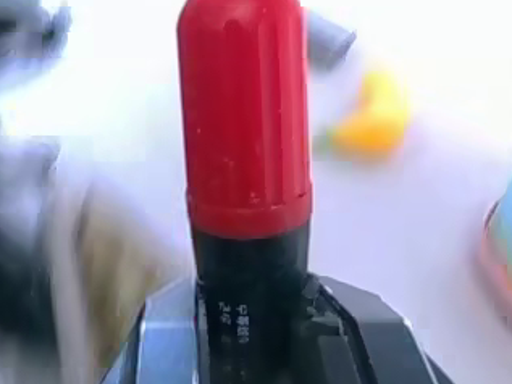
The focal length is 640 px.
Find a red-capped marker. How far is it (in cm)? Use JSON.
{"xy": [241, 21], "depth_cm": 7.8}
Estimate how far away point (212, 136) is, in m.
0.083
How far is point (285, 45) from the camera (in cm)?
8.1
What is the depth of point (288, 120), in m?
0.083
